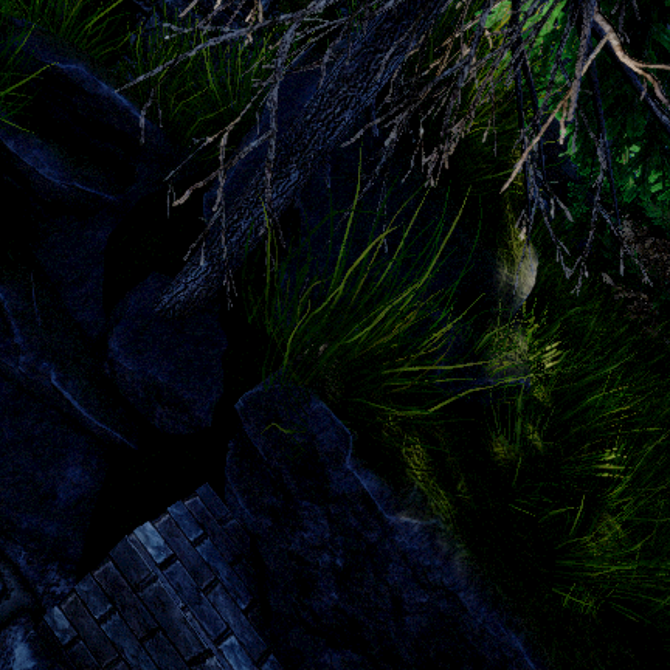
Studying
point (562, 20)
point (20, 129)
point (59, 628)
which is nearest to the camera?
point (59, 628)

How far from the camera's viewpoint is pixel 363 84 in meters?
2.22

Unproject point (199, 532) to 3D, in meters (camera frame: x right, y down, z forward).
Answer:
(-0.62, 0.91, 2.22)

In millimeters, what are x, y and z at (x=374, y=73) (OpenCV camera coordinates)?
(170, -1111, 2196)

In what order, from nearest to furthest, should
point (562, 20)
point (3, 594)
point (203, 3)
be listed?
point (3, 594)
point (562, 20)
point (203, 3)

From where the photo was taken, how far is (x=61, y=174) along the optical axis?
3.32 metres

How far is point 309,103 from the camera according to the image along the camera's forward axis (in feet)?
7.64

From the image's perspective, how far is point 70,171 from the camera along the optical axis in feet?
11.0

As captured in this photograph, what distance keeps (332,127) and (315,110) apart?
103mm

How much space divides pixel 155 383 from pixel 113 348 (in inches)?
14.0

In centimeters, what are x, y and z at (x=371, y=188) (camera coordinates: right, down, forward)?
(21, -82, 287)

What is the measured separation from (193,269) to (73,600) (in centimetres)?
175

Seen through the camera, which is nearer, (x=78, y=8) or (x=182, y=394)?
(x=182, y=394)

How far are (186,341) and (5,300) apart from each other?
43.1 inches

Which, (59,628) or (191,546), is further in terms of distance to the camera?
(59,628)

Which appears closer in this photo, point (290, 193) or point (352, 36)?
point (290, 193)

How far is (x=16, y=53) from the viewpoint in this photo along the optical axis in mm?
3125

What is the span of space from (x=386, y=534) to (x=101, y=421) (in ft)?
5.86

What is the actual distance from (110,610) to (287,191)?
2.10 meters

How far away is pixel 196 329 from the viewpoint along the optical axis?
2.93 meters

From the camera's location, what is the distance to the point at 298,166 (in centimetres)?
241

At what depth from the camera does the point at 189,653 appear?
6.46 ft

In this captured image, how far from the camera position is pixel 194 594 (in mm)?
2013
